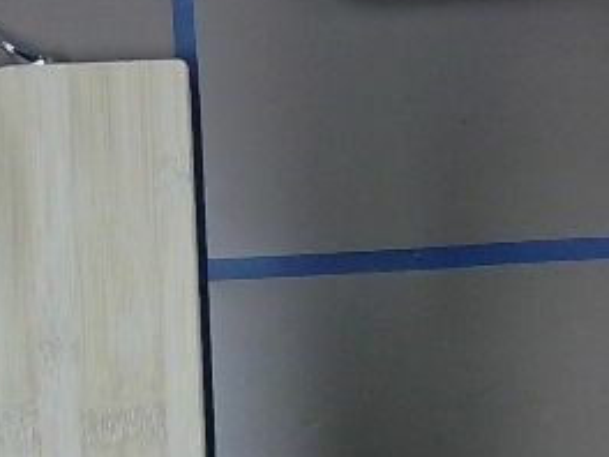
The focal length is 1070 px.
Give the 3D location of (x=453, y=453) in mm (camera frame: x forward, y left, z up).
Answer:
(487, -68, -103)

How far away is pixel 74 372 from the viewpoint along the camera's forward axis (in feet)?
1.539

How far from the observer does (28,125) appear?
0.468 metres

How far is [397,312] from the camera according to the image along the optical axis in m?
0.486

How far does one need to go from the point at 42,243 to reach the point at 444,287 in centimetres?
18.1

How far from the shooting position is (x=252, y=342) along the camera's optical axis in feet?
1.593

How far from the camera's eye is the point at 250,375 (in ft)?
1.593

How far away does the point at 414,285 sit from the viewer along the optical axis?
0.486 metres

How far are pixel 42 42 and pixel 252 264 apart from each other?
138mm

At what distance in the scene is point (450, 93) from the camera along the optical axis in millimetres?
486

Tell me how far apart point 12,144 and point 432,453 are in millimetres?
235

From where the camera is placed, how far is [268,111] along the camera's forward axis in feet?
1.591

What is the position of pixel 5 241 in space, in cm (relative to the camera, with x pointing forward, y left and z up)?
(46.7, 13.2, -0.6)

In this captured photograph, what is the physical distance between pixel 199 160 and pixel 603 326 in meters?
0.197

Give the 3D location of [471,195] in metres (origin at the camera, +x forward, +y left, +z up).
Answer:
(0.486, -0.075, 0.015)

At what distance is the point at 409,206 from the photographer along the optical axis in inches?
19.14

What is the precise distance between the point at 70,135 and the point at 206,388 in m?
0.129

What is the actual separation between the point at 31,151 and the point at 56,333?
81mm
